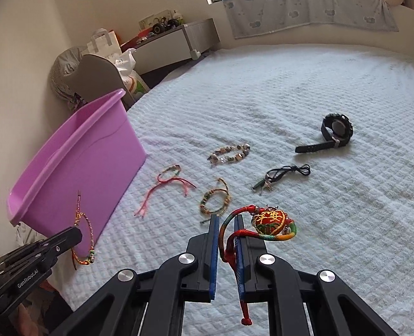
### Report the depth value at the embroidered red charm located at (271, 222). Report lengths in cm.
I'd estimate 10.9 cm.

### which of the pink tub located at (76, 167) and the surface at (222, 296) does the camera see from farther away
The pink tub located at (76, 167) is more distant.

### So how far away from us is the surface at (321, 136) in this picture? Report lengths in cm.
Close to 33.9 cm.

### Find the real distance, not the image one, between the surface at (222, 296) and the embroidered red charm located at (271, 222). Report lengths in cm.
~16.4 cm

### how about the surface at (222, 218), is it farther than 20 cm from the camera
yes

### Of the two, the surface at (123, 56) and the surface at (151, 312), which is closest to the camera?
The closer one is the surface at (151, 312).

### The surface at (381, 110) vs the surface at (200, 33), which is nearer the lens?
Should be the surface at (381, 110).

